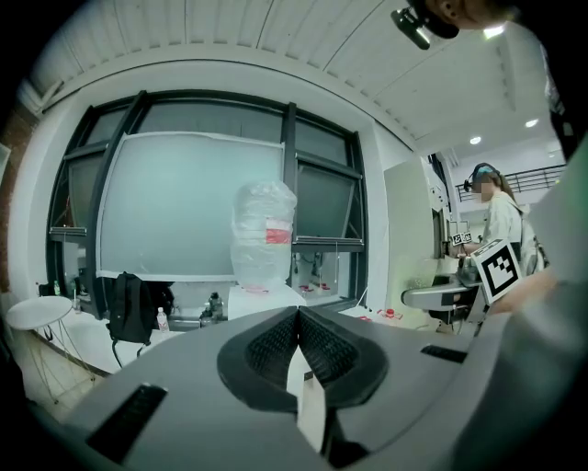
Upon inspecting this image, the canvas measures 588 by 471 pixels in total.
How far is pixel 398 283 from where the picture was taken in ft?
3.508

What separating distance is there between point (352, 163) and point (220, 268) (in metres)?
1.856

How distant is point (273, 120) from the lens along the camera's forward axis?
1244 mm

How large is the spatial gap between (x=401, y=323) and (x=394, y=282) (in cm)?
37.1

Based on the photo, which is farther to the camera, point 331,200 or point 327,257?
point 327,257

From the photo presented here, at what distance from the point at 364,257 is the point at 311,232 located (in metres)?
0.663

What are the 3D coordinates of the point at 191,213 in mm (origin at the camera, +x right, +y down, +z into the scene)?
(-779, -168, 890)

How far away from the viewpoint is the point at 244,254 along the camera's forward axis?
0.485m

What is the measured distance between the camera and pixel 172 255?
2.696 ft

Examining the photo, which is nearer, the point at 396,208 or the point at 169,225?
the point at 169,225

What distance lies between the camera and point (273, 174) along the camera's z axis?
1148 millimetres

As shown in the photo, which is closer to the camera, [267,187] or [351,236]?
[267,187]

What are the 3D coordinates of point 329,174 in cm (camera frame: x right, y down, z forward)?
(35.8, -66.3, 138.9)

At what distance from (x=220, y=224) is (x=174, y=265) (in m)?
0.470

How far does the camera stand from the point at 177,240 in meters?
0.843

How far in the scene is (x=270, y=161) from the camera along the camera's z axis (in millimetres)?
1142

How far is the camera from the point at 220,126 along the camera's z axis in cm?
102.5

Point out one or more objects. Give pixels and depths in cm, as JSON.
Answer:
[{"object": "dispenser", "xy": [263, 294], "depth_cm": 53.1}]
